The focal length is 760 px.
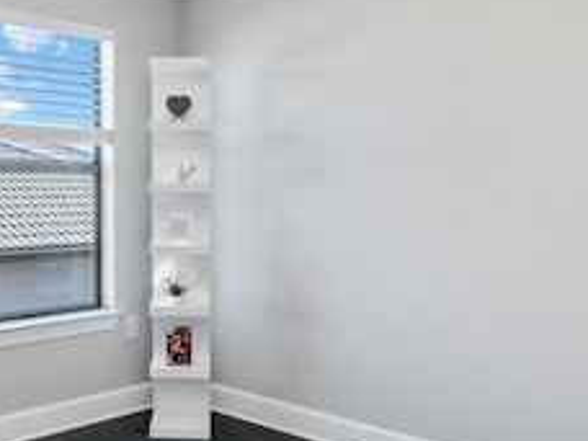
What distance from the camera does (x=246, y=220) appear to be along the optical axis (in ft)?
13.3

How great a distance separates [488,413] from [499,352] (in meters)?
0.26

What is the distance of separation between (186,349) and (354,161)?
126 cm

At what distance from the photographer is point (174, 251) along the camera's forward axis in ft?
12.5

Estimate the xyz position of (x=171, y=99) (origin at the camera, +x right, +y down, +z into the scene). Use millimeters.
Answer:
(-641, -624, 3851)

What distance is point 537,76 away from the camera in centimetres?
318

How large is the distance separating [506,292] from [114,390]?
2.03 m

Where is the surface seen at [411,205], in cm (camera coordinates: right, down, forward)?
(49, -7, 351)

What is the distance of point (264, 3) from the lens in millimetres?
3933

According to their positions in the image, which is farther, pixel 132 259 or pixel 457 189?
pixel 132 259

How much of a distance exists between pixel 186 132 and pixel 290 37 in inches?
27.7

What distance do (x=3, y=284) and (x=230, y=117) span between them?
4.84ft

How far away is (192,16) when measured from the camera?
425 cm

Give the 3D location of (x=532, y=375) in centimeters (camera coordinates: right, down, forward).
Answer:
(90, 60, 323)

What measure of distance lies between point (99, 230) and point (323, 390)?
4.70 ft

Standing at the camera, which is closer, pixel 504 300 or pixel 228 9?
pixel 504 300

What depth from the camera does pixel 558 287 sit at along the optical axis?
3166mm

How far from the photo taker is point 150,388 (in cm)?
421

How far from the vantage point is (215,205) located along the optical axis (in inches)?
164

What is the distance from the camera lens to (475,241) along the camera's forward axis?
3344 millimetres
